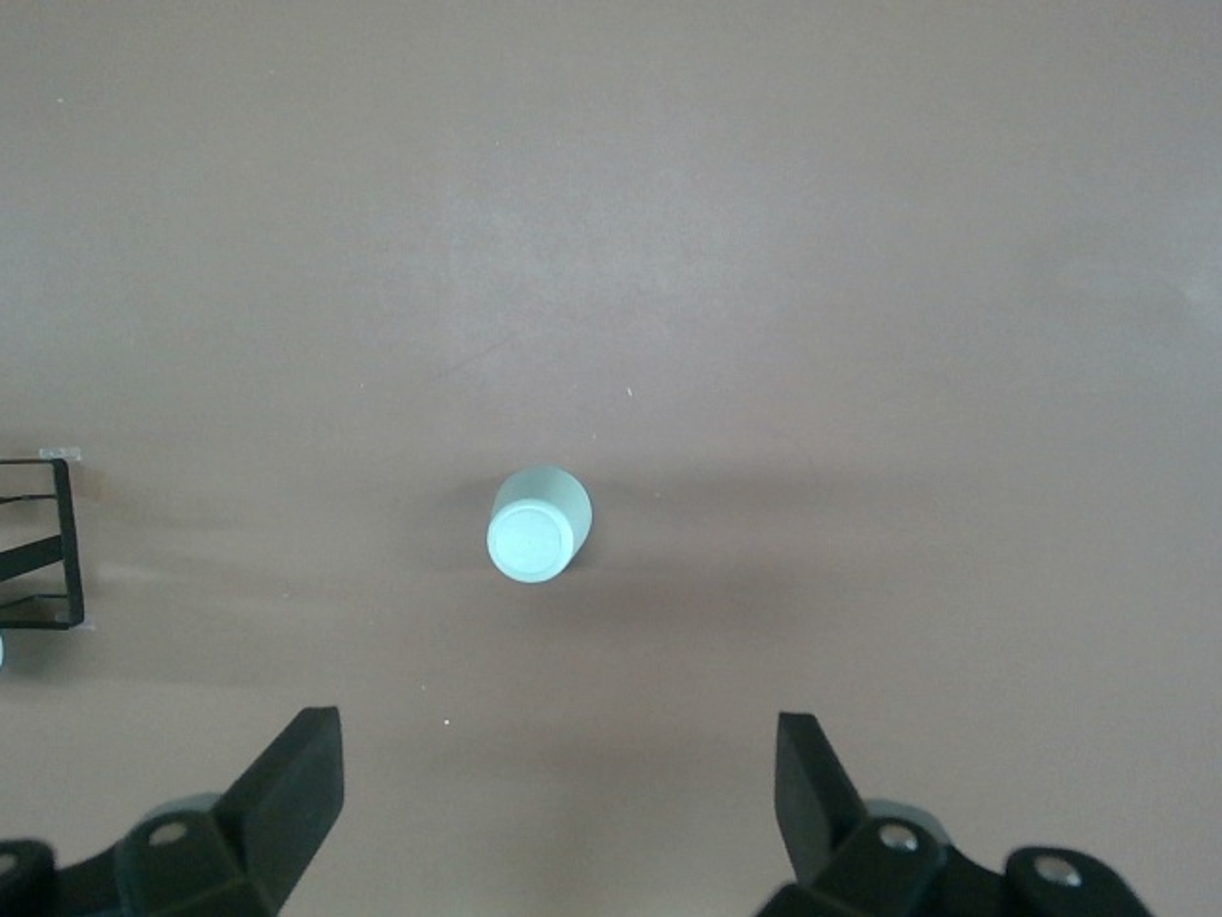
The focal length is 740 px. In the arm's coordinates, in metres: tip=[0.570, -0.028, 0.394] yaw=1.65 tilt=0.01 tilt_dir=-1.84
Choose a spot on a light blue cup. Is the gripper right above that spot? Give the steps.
Light blue cup: pixel (541, 511)
Spot straight below the gripper: (600, 481)
Gap right in the image ≈ -0.037 m
Gap up in the image ≈ -0.007 m
Image right, in the arm's axes = (cos(yaw), sin(yaw)) = (cos(1.65), sin(1.65)) = (-0.079, 0.997)
Image up, in the arm's axes = (-sin(yaw), cos(yaw)) = (-0.997, -0.079)
Move = gap right × image right + gap up × image up = -0.037 × (-0.079, 0.997) + (-0.007) × (-0.997, -0.079) = (0.010, -0.036) m
New position = tip + move = (0.570, -0.028) + (0.010, -0.036) = (0.580, -0.064) m
Length of the move = √(0.010² + (-0.036)²) = 0.037 m
Lined up (within 0.02 m)? 0.037 ≥ 0.02, so no
